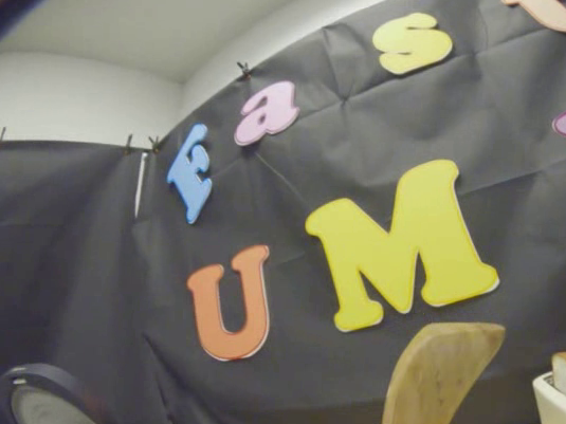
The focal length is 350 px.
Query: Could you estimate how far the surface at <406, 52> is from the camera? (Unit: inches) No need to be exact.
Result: 31
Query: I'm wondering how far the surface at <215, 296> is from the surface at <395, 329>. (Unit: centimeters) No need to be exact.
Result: 53
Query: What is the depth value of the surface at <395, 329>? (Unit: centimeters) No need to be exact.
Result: 60
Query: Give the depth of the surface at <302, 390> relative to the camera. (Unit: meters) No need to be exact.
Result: 0.69
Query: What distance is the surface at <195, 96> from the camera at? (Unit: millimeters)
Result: 1949
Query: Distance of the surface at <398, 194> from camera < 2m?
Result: yes
